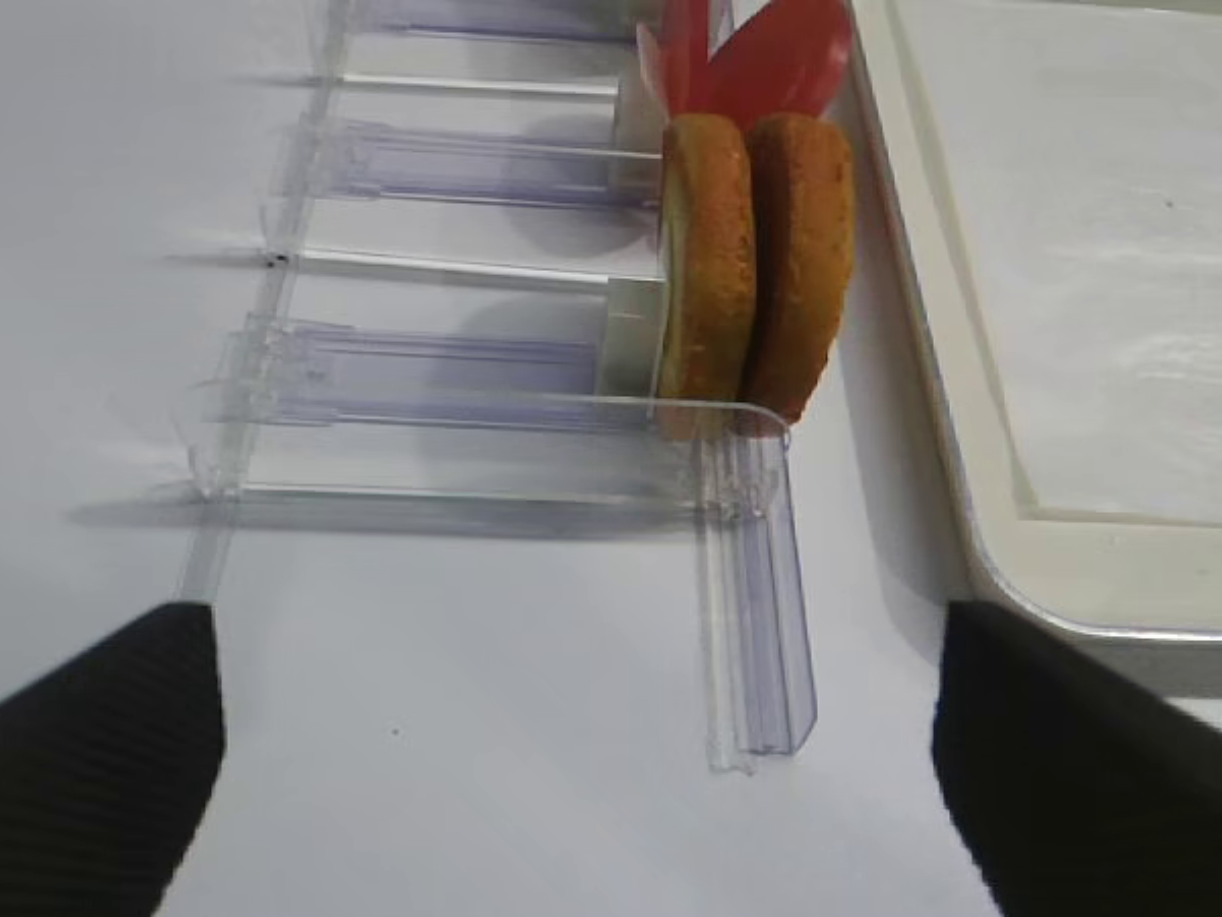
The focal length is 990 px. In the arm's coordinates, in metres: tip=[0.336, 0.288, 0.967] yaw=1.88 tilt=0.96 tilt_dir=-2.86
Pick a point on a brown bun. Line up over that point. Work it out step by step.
Brown bun: pixel (804, 188)
Spot straight below the gripper: (549, 902)
Gap right in the image ≈ 0.063 m
Gap up in the image ≈ 0.156 m
Image right, in the arm's axes = (cos(yaw), sin(yaw)) = (cos(1.88), sin(1.88)) = (-0.304, 0.953)
Image up, in the arm's axes = (-sin(yaw), cos(yaw)) = (-0.953, -0.304)
Move = gap right × image right + gap up × image up = 0.063 × (-0.304, 0.953) + 0.156 × (-0.953, -0.304) = (-0.168, 0.013) m
Target = tip + move = (0.336, 0.288) + (-0.168, 0.013) = (0.168, 0.301) m
Distance to move = √((-0.168)² + 0.013²) = 0.169 m
Lined up already (within 0.02 m)? 0.169 ≥ 0.02, so no
